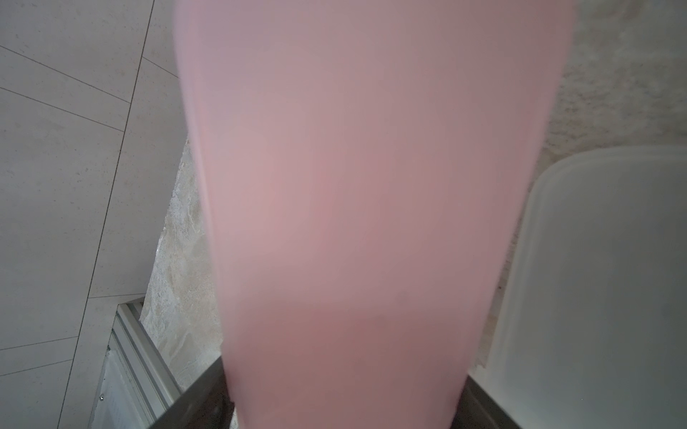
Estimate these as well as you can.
the surface at (106, 275) distance from lens = 14.7 inches
larger camera distance the surface at (197, 323) or the surface at (181, 202) = the surface at (181, 202)
shallower of the surface at (150, 397) and the surface at (607, 221) = the surface at (607, 221)
the surface at (89, 285) distance from lens = 14.3 inches
the surface at (174, 277) depth from viewpoint = 12.7 inches
the surface at (89, 285)–the surface at (197, 323) distance = 8.9 inches
